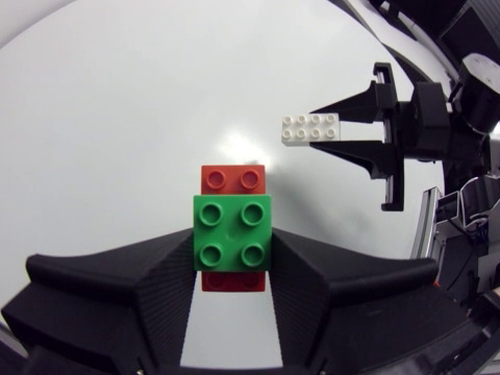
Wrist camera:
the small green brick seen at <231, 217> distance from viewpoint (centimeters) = 10
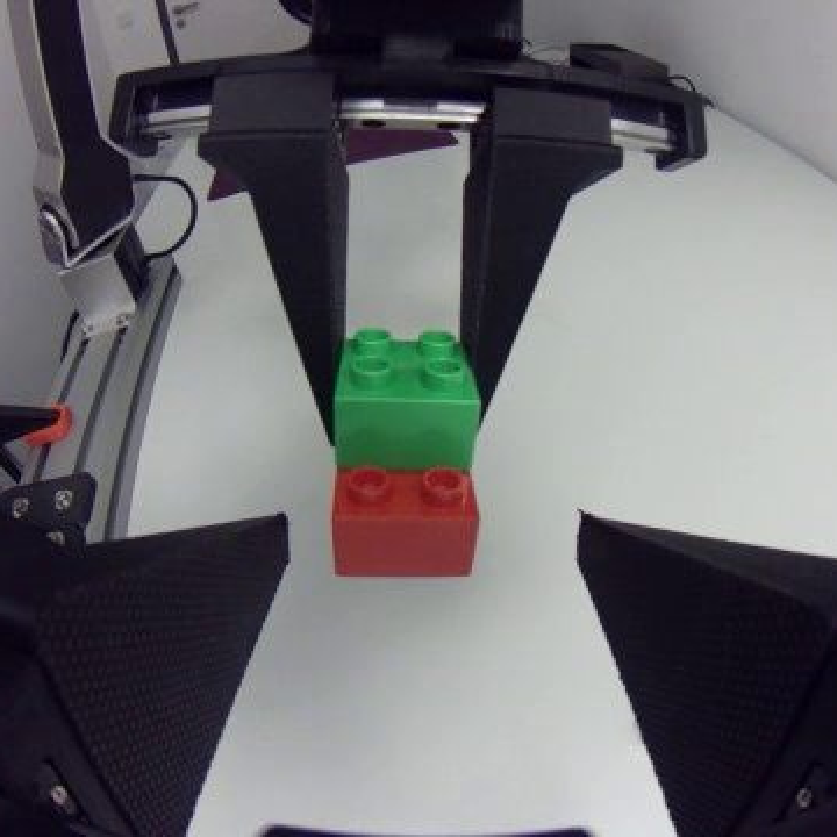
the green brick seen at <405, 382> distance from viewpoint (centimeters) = 12
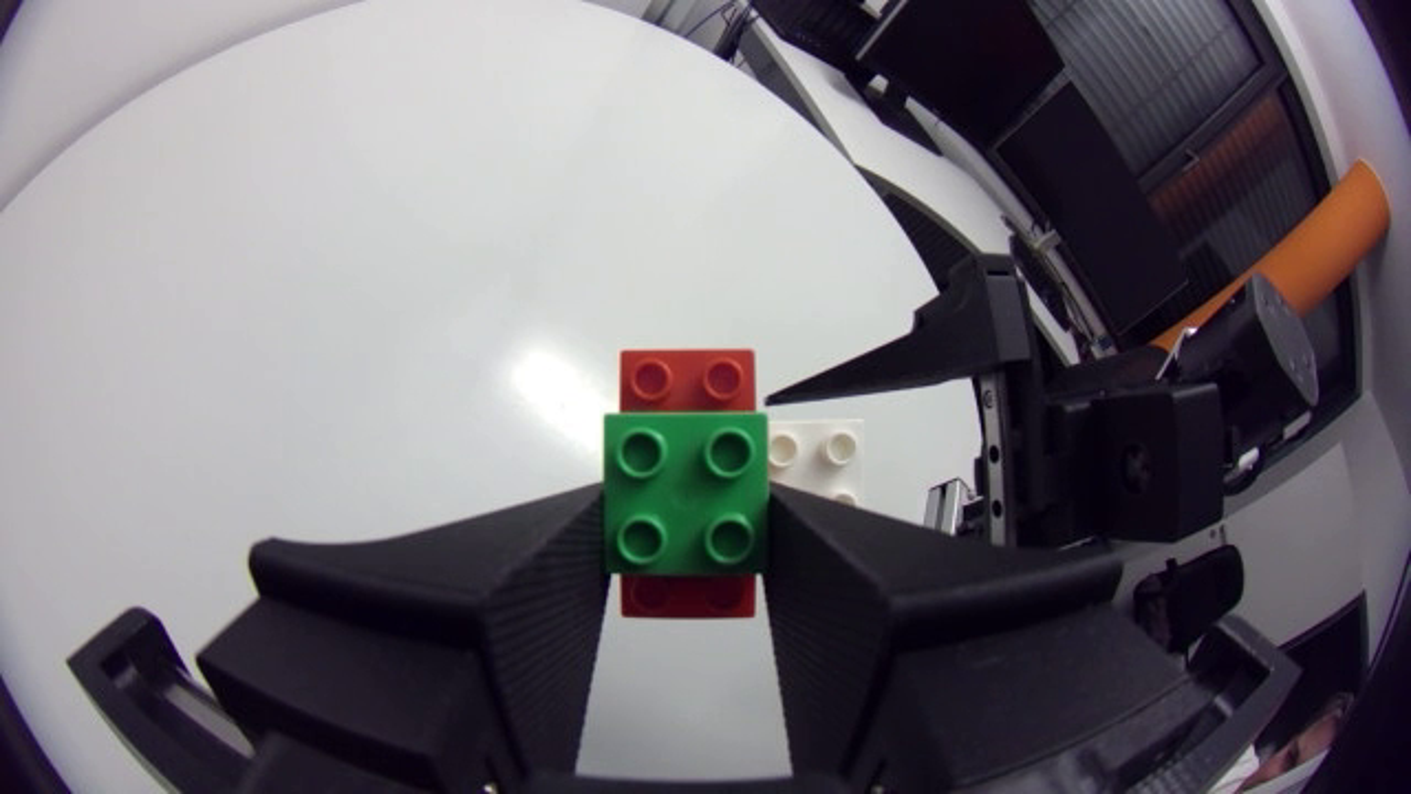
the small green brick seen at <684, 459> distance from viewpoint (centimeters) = 10
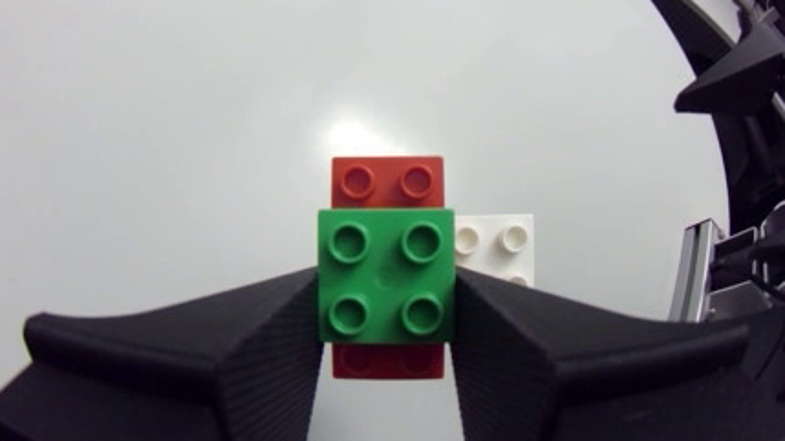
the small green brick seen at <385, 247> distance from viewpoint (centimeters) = 10
